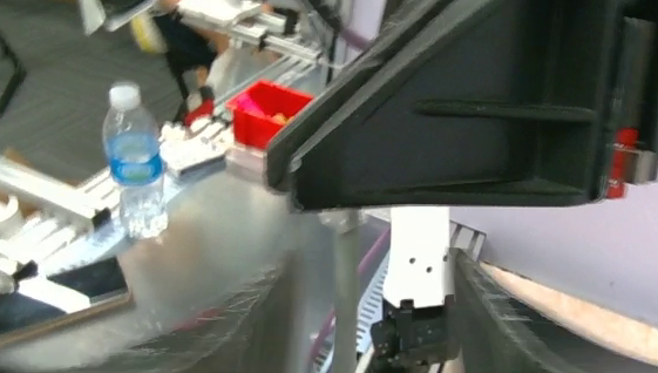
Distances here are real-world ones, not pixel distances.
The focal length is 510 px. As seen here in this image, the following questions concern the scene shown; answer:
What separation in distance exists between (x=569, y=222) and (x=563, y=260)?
0.251ft

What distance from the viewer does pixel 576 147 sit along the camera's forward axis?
0.128 metres

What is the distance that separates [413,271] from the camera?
492 millimetres

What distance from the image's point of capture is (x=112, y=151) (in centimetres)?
66.0

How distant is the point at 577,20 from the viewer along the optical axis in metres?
0.125

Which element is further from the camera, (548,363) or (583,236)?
(583,236)

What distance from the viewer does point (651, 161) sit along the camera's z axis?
0.420 feet

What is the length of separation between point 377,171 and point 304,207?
0.76 inches

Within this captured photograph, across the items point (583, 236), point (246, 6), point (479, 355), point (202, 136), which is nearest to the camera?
point (479, 355)

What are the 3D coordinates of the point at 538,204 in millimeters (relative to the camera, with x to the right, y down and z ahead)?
(55, 5, 128)

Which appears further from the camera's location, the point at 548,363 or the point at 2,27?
the point at 2,27

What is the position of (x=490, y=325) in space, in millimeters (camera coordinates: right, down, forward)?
(34, 29, 103)

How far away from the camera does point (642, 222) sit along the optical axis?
2.225ft

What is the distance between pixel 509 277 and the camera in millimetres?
756

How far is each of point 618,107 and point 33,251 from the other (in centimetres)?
75.4

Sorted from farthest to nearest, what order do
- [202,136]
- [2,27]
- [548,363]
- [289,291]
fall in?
[2,27] > [202,136] > [289,291] > [548,363]

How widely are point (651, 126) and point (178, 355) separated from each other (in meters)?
0.127

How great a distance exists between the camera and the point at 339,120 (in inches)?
4.62

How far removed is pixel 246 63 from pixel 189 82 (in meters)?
0.650

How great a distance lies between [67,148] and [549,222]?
2009 mm

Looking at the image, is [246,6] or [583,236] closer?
[583,236]

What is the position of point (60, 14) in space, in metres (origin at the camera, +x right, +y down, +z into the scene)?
(-1.584, -1.023, 3.207)

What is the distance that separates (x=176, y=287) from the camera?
68.3 centimetres
